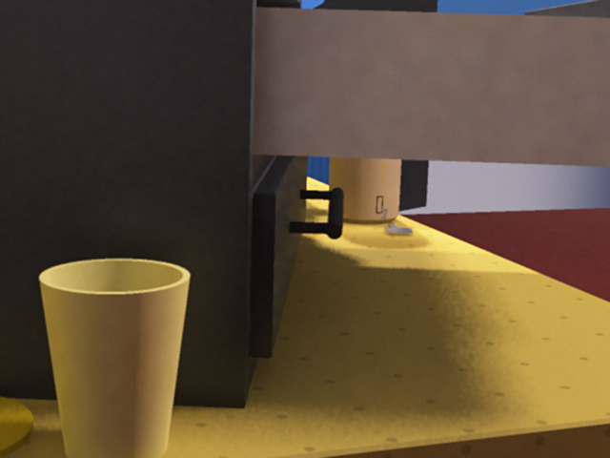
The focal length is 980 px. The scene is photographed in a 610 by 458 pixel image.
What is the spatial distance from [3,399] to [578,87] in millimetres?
330

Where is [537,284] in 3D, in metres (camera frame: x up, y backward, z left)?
(-0.045, -0.789, -0.186)

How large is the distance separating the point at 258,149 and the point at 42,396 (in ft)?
0.56

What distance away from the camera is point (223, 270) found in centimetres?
49.2

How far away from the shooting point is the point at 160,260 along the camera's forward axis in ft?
1.61

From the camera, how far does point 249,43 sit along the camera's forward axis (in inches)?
18.51

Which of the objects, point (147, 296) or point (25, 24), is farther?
point (25, 24)

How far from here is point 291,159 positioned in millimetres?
656

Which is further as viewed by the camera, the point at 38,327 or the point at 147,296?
the point at 38,327

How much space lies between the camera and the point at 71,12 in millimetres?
471

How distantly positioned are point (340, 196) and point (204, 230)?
0.29m

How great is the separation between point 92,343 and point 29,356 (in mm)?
108

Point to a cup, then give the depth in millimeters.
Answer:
(114, 353), 414 millimeters

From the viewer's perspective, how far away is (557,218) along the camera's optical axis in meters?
5.80

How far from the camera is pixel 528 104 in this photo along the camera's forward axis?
498mm

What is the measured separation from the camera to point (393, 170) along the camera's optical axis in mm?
1021

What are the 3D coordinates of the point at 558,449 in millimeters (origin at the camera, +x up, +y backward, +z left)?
(-112, -498, -128)

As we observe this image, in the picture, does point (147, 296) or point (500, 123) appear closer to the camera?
point (147, 296)
